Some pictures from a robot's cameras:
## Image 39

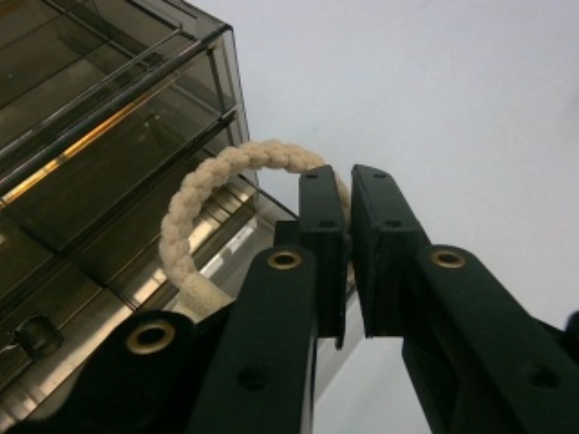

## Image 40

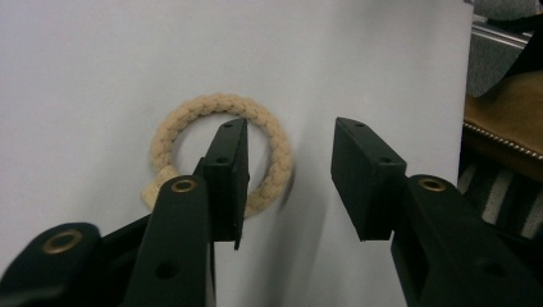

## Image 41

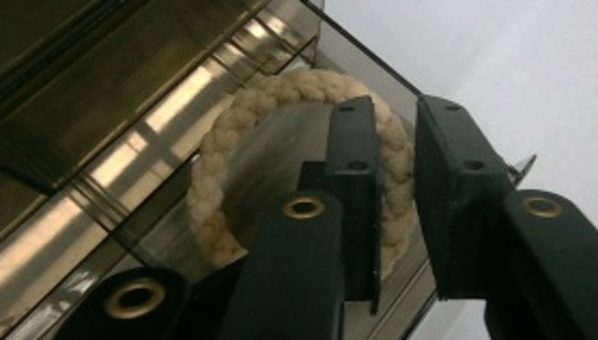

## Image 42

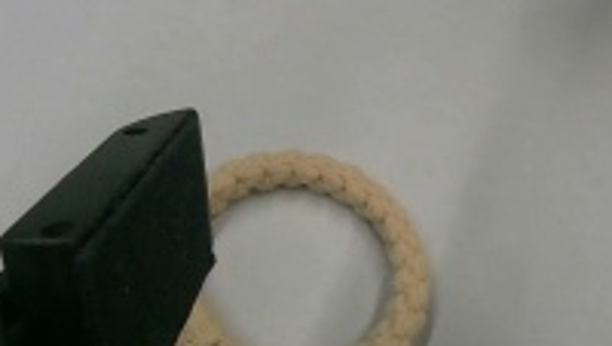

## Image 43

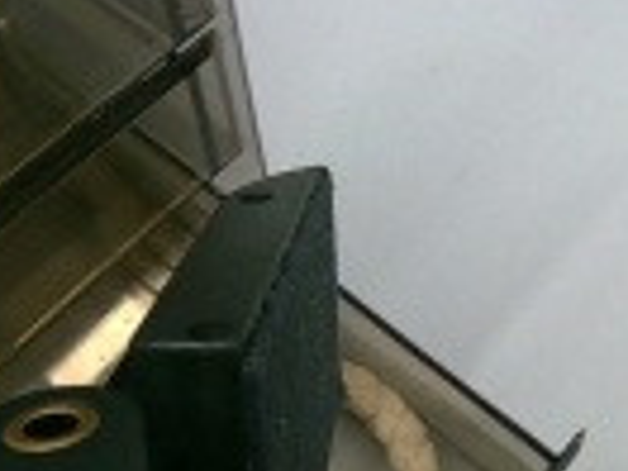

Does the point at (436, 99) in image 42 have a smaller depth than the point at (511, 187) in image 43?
Yes.
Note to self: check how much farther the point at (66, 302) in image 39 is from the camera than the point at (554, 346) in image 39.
8.7 cm.
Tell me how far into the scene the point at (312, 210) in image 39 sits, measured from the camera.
9.1 cm.
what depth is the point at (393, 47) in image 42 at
18.2 cm.
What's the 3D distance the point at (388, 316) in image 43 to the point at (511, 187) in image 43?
4.0 cm.
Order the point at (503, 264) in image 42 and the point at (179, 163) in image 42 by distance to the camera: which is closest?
The point at (179, 163) in image 42.
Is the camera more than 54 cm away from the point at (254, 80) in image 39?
No.
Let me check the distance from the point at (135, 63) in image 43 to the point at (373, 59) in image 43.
10.5 cm.
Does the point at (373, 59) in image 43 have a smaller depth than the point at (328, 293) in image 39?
No.
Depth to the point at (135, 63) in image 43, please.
14.4 cm.
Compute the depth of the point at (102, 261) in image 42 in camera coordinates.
7.3 cm.
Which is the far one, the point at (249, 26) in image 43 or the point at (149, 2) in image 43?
The point at (249, 26) in image 43.
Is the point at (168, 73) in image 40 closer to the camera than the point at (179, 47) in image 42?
Yes.
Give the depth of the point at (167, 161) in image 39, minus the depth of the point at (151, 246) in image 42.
5.4 cm.
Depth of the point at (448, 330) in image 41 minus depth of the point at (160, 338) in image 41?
7.1 cm.
